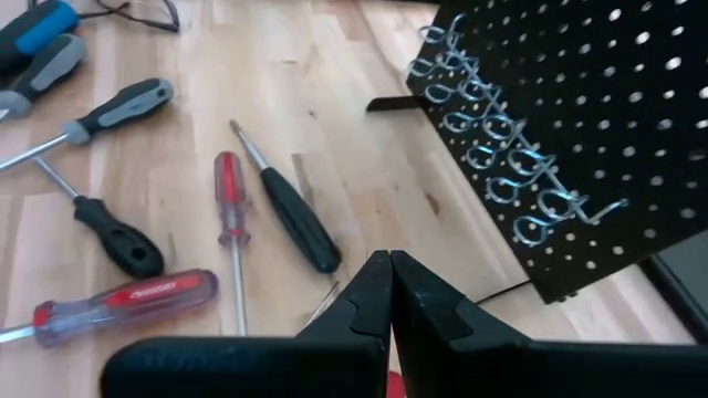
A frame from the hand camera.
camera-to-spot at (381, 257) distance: 0.099m.
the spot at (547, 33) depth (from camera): 0.279m.
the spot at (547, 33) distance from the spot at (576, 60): 0.035m.
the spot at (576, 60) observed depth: 0.262m.
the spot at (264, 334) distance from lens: 0.271m.
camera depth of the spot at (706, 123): 0.206m.
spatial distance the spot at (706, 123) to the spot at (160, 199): 0.391m.
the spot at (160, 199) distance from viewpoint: 0.310m.
